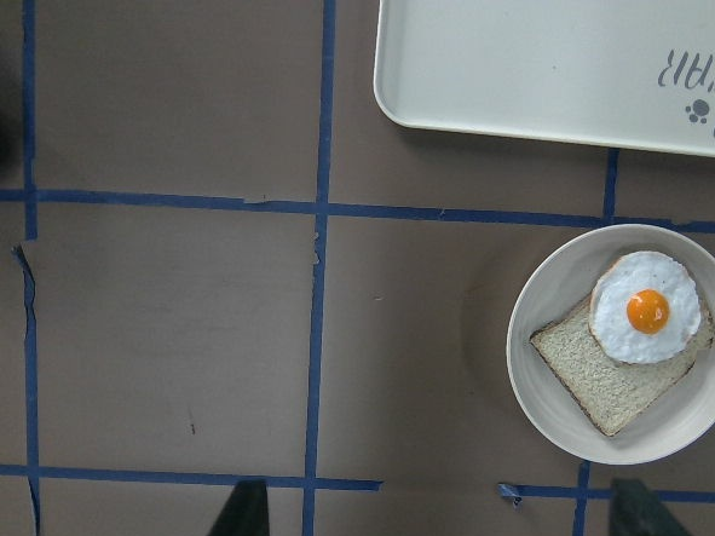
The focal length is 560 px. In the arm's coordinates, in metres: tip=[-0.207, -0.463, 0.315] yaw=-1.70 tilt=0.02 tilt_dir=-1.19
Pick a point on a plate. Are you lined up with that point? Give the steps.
Plate: pixel (690, 408)
Where the gripper would land: (399, 322)
Error right in the picture: about 0.248 m
Error up in the picture: about -0.075 m
Picture right, in the arm's axes = (cos(yaw), sin(yaw)) = (cos(-1.70), sin(-1.70)) = (-0.129, -0.992)
Picture up, in the arm's axes = (-sin(yaw), cos(yaw)) = (0.992, -0.129)
Move = error right * picture right + error up * picture up = 0.248 * (-0.129, -0.992) + (-0.075) * (0.992, -0.129) = (-0.106, -0.236) m
Target = tip + move = (-0.207, -0.463) + (-0.106, -0.236) = (-0.313, -0.699) m
Length of the move = sqrt((-0.106)^2 + (-0.236)^2) = 0.259 m
Lined up (within 0.02 m)? 0.259 >= 0.02, so no
